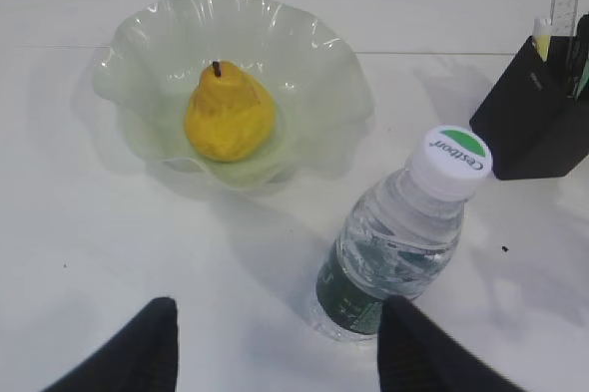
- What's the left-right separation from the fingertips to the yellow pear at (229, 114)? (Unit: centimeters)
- 3.4 centimeters left
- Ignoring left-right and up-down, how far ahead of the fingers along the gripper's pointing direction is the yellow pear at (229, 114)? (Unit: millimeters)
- ~261 millimeters
